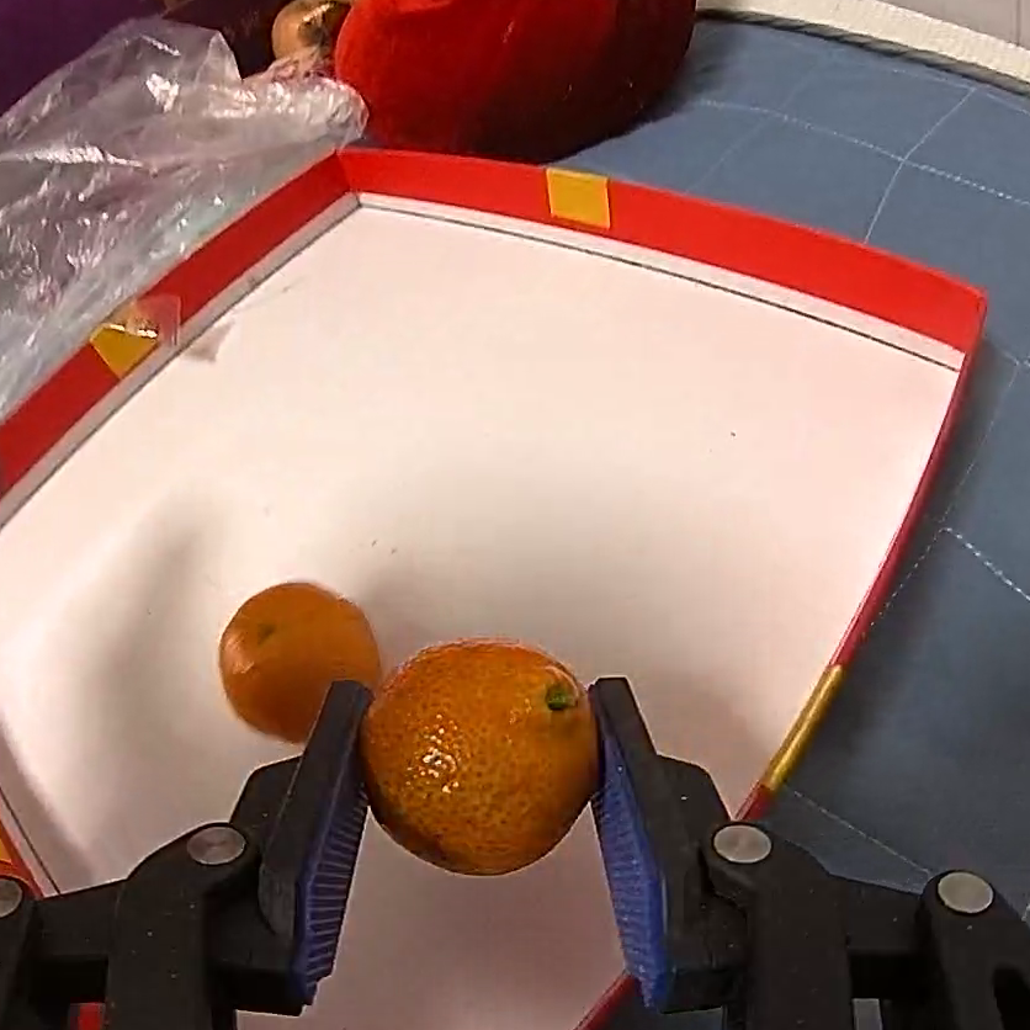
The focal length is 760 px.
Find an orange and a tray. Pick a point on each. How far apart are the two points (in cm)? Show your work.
Orange: at (483, 732), depth ≈ 9.7 cm
Tray: at (620, 426), depth ≈ 20.0 cm
Difference across the image ≈ 6.3 cm
Depth difference = 20.0 − 9.7 = 10.3 cm
Total distance = √(difference across the image² + depth difference²) = √(6.3² + 10.3²) = 12.1 cm
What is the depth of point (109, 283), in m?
0.295
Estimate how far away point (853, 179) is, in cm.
23.3
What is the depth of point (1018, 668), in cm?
13.4
